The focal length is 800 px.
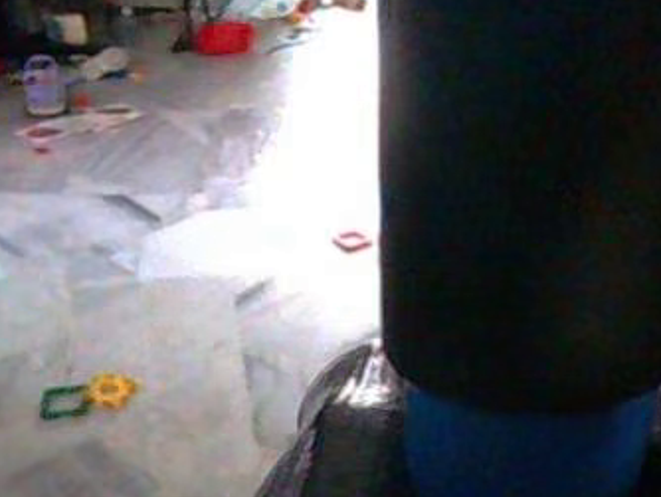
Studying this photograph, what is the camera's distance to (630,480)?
6.3cm

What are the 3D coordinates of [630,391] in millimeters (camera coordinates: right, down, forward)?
(23, 11, 59)

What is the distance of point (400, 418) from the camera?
6.8 centimetres

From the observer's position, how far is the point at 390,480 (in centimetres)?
6.4

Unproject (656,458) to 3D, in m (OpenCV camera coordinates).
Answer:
(0.028, 0.018, 0.066)

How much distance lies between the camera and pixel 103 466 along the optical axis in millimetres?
1207

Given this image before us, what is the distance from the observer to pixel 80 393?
1.353 metres

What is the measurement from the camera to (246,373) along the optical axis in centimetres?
139.0

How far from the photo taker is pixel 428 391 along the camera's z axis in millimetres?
62

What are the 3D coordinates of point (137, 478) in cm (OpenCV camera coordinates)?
(-28.1, 33.6, 118.4)

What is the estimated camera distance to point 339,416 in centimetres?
6.9

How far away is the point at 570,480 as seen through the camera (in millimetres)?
60
